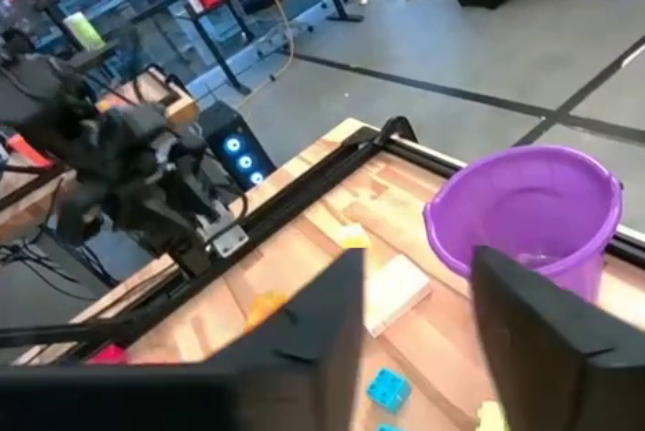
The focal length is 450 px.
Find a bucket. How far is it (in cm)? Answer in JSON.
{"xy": [524, 221], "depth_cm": 49.4}
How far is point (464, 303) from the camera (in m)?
0.505
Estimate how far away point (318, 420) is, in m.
0.061
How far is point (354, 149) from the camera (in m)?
0.835
